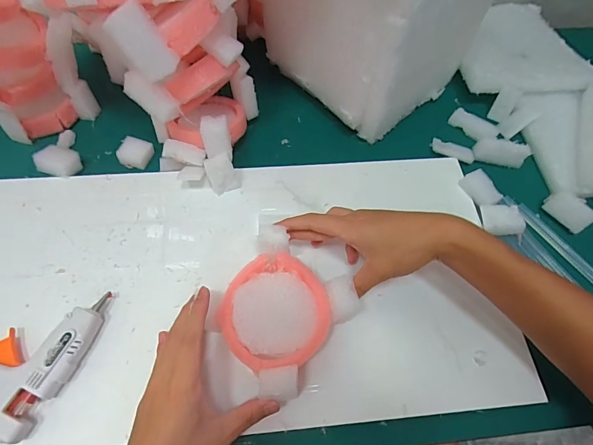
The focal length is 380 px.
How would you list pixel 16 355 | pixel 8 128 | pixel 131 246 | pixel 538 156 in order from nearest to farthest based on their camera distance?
1. pixel 16 355
2. pixel 131 246
3. pixel 8 128
4. pixel 538 156

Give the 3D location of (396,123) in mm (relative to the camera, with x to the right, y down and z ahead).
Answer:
(146, -144, 545)

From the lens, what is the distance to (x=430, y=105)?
570 mm

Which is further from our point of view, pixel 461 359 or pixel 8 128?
pixel 8 128

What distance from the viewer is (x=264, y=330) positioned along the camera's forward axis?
13.77 inches

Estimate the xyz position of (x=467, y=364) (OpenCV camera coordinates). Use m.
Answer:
(0.172, 0.143, 0.378)

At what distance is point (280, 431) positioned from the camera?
0.341 metres

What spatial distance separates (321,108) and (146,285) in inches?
13.51

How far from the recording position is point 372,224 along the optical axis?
34.7cm

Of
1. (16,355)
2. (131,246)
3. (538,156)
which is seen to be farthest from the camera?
(538,156)

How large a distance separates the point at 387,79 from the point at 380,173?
11.7 cm

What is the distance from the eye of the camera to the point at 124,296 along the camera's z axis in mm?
397

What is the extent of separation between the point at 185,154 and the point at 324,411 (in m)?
0.319

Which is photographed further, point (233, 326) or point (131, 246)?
point (131, 246)

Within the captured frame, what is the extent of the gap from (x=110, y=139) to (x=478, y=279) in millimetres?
477

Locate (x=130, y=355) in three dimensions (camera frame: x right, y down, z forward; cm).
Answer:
(-16.2, 13.0, 36.6)

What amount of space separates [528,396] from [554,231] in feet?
0.690

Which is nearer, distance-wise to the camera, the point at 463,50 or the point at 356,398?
the point at 356,398

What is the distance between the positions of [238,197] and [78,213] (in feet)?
0.613

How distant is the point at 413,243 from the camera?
331 mm

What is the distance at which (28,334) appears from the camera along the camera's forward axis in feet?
1.223

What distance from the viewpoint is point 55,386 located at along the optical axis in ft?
1.114

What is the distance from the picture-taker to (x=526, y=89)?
539 millimetres
